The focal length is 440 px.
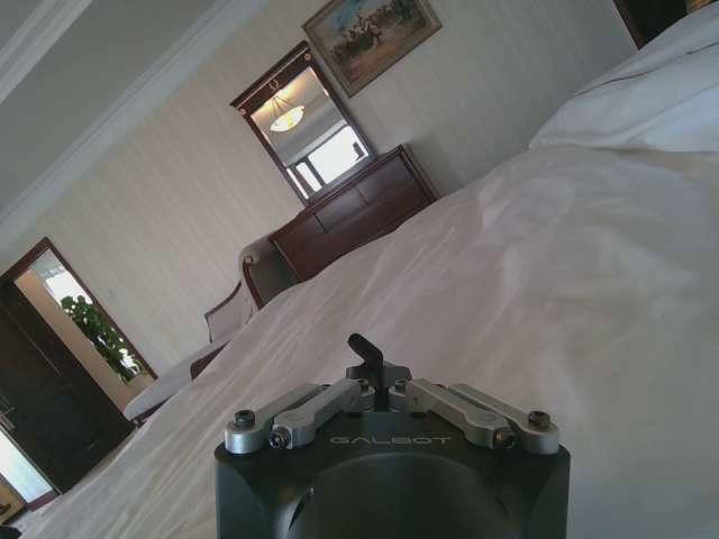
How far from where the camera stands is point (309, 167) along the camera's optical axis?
3398 mm

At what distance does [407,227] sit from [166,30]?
8.886 ft

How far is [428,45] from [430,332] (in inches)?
119.20

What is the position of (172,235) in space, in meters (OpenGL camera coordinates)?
(-1.579, 0.330, -3.803)

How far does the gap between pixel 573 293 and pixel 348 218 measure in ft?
8.72

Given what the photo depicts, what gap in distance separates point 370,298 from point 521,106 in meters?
2.75

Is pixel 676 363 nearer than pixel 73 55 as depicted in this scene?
Yes

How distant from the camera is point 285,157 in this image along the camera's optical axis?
340.6 centimetres

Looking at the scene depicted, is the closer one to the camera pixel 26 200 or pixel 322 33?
pixel 322 33

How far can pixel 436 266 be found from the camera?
0.70 meters

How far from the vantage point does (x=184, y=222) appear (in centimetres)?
374.7

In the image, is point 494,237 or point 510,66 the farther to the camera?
point 510,66

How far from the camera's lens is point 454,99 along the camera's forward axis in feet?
10.12

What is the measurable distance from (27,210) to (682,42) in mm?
4692

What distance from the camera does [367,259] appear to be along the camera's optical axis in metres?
1.20

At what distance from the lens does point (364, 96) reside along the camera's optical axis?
3183mm

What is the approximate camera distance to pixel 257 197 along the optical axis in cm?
356.2

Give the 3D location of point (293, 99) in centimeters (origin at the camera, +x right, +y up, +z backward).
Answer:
(-45.3, 129.5, -326.4)

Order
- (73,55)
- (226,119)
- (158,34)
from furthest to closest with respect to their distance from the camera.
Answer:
1. (226,119)
2. (158,34)
3. (73,55)

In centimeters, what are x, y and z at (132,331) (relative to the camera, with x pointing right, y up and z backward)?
(-212.1, -55.9, -417.1)

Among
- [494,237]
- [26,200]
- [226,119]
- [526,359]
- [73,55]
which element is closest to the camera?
[526,359]

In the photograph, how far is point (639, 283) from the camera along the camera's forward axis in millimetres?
338

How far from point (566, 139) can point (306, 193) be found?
263.6 cm
